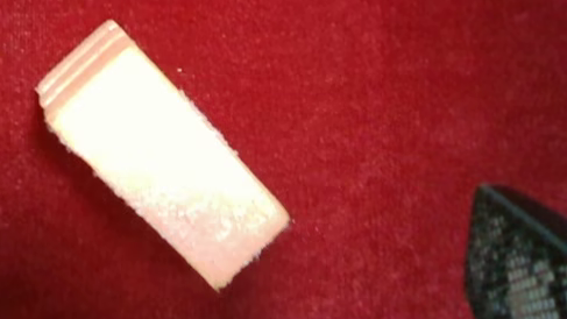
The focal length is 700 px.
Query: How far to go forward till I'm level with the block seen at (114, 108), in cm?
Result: 4.3 centimeters
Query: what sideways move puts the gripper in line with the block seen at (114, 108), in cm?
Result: 2.2 centimeters to the left
